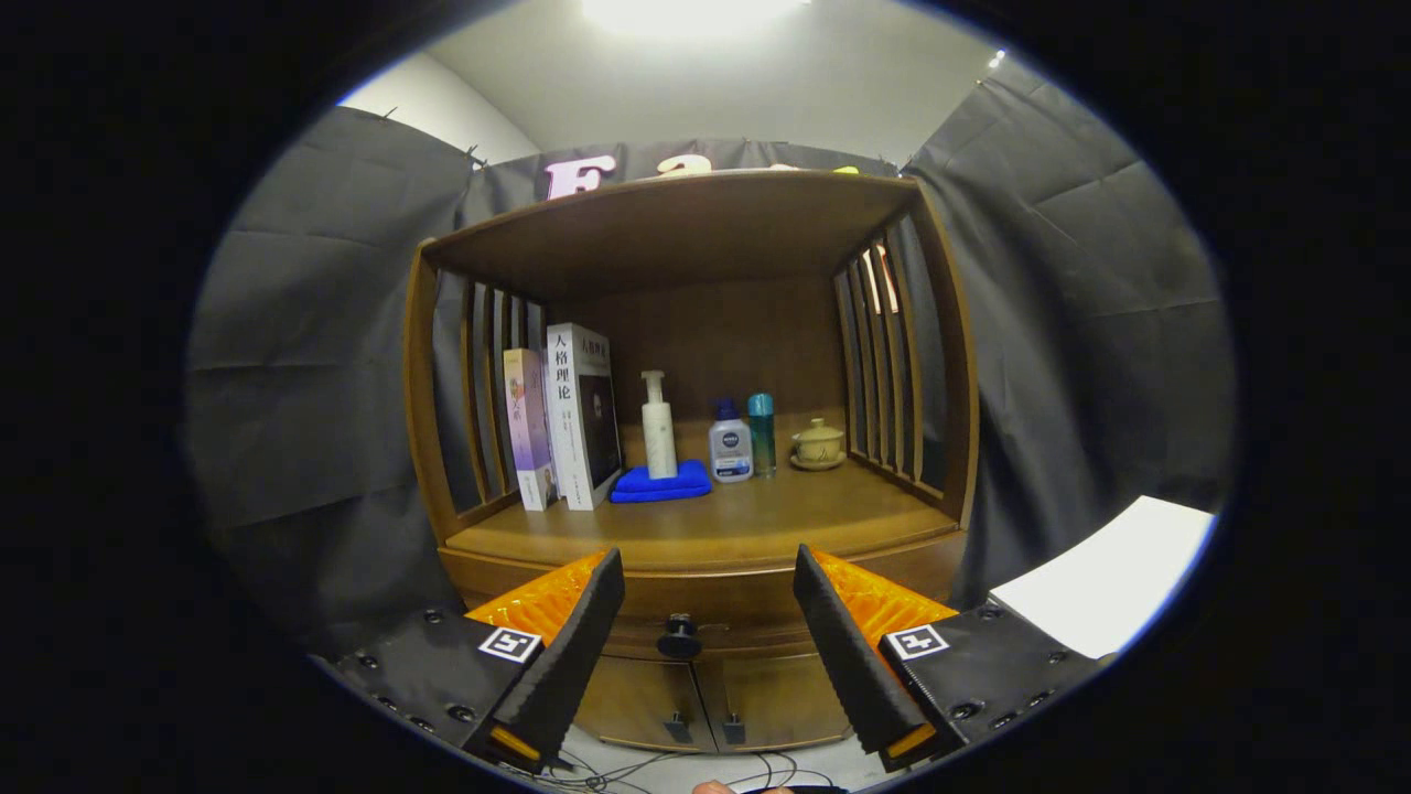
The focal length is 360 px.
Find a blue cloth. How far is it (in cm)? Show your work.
Pixel: (639, 489)
Endpoints: (614, 489), (708, 476)
Apparent size = √((708 − 614)² + (489 − 476)²) = 95 px
Actual size ≈ 12.8 cm
Depth = focal length × actual size ÷ apparent size = 360 × 12.8 ÷ 95 = 48.5 cm
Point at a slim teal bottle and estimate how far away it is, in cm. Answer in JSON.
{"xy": [762, 404], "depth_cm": 51.4}
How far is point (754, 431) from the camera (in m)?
0.526
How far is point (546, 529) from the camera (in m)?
0.358
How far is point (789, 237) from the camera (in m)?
0.398
